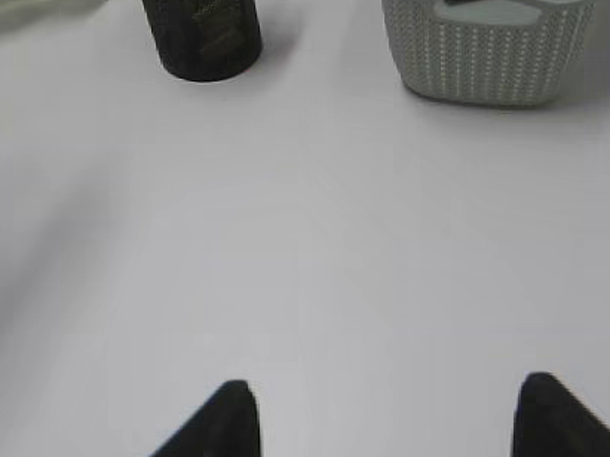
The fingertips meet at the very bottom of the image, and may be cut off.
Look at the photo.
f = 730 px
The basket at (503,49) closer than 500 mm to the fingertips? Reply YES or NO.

YES

